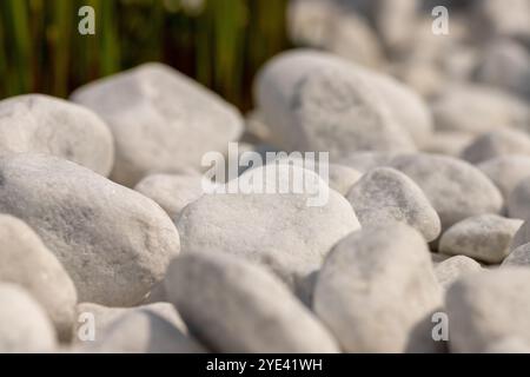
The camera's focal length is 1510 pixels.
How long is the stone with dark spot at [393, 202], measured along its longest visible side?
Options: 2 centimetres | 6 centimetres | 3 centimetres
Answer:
3 centimetres
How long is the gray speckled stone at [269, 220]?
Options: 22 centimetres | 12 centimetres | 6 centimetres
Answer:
6 centimetres
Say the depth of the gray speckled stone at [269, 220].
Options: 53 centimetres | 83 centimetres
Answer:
53 centimetres
